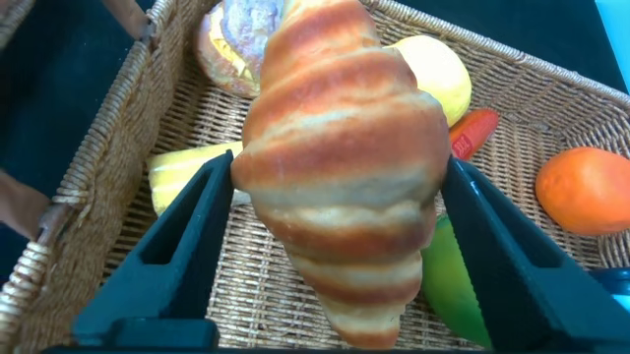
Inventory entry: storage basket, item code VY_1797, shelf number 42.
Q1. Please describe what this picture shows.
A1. The picture shows a gripper holding a croissant-shaped item above a wicker basket that contains several colourful food-like items.

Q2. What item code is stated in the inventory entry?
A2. The item code stated in the inventory entry is VY_1797.

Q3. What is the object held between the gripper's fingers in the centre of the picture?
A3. A croissant

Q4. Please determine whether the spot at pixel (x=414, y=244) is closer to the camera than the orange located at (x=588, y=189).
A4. yes

